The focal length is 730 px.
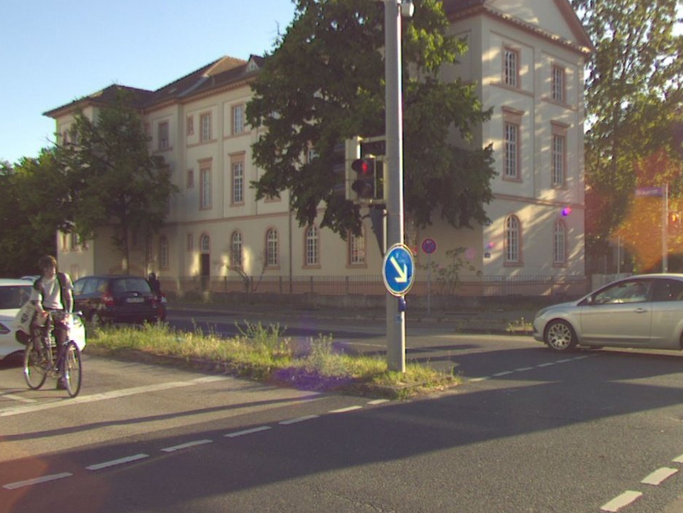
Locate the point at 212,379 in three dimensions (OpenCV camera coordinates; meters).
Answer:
(-1.83, 1.71, 10.63)

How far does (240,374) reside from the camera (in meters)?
11.0

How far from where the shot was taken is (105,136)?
46.3 m

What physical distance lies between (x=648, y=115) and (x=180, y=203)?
2949 centimetres

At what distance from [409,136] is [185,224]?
2627 centimetres

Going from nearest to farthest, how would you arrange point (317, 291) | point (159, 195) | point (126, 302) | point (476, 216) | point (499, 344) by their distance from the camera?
point (499, 344) < point (126, 302) < point (476, 216) < point (317, 291) < point (159, 195)

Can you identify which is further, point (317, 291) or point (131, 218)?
point (131, 218)

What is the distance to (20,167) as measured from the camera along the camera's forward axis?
202 feet

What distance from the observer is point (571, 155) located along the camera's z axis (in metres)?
36.4

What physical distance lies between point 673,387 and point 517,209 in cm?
2471

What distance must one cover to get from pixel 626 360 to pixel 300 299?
22.7m

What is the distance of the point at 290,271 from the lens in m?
40.9

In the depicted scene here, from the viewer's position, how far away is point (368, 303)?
30.7 m

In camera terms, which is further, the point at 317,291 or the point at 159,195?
the point at 159,195

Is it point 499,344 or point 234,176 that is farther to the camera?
point 234,176

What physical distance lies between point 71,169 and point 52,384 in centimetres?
3774

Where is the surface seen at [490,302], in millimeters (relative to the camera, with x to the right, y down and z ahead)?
(6111, 1813, 29329)

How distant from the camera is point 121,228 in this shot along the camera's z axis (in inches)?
1875

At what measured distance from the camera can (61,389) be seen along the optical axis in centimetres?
999

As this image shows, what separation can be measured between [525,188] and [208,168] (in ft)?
72.5

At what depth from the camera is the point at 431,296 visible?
3319cm

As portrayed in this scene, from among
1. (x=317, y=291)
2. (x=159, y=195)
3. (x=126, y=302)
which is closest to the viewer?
(x=126, y=302)

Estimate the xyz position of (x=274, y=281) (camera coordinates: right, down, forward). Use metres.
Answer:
(-3.79, 1.36, 42.03)
